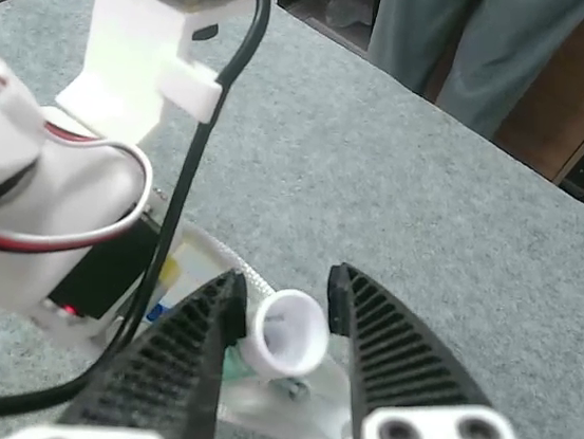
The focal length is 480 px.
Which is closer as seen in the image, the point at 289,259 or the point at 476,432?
the point at 476,432

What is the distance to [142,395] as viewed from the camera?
86 mm

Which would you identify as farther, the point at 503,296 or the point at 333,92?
the point at 333,92

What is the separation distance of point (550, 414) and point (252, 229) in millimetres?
262

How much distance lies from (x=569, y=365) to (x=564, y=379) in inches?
0.55

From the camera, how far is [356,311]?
11.0 cm

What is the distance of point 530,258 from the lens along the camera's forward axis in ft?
1.412

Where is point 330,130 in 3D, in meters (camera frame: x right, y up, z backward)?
(0.039, 0.091, -0.491)

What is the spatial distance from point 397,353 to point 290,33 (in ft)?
1.794

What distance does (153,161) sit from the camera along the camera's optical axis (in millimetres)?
437

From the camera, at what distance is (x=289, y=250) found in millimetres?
400

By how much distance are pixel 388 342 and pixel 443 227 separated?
1.177ft

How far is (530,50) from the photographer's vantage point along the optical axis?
2.318ft

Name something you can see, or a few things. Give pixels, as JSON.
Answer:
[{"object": "white tube", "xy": [288, 336]}]

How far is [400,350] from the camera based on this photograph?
0.096 m

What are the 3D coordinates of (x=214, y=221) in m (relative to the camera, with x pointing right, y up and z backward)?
(-0.066, -0.002, -0.407)

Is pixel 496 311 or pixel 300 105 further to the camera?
pixel 300 105

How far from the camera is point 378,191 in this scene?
45.1cm
